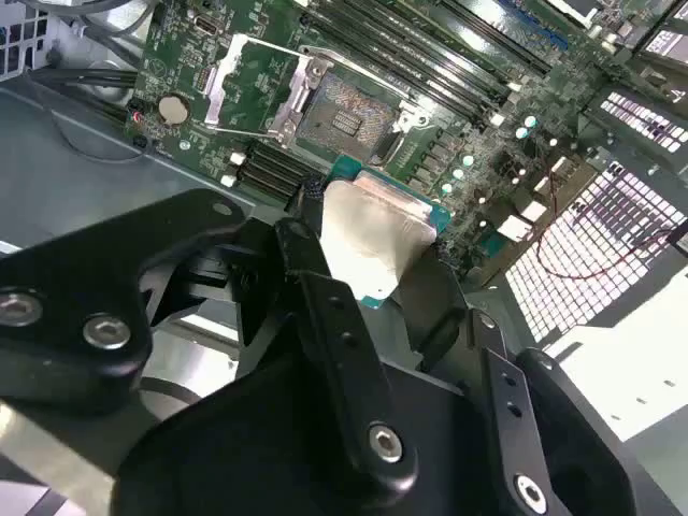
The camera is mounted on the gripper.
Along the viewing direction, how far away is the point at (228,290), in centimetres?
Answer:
Roughly 10.8 centimetres
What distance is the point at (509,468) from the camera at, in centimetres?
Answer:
Roughly 7.0 centimetres
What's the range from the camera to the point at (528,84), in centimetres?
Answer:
Roughly 29.0 centimetres
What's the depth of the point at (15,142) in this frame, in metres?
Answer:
Roughly 0.263 metres
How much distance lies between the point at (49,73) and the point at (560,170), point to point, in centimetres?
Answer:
Roughly 37.0 centimetres
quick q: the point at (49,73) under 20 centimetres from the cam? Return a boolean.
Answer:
False
